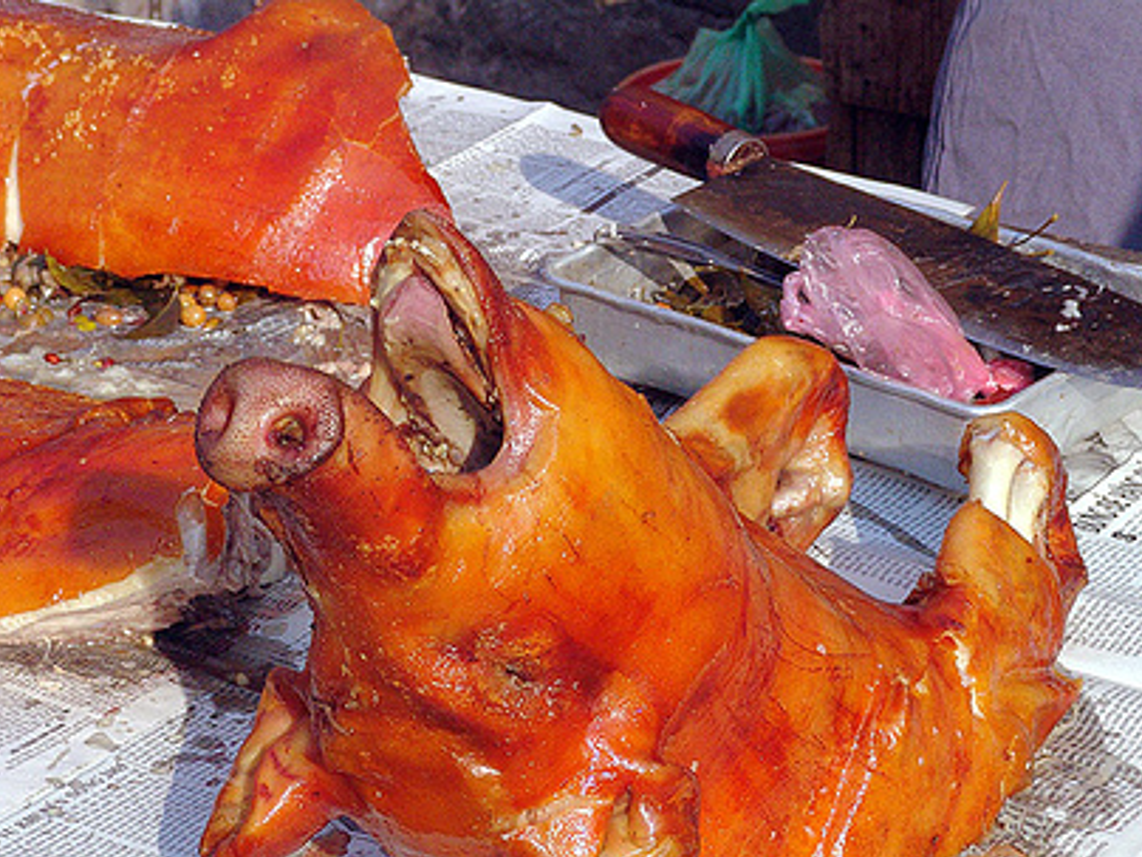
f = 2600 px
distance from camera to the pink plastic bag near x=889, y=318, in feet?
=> Approximately 4.2 feet.
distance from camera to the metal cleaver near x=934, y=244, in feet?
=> Approximately 4.6 feet.
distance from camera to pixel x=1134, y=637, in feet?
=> Approximately 3.9 feet.
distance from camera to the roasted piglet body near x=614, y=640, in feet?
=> Approximately 3.1 feet.
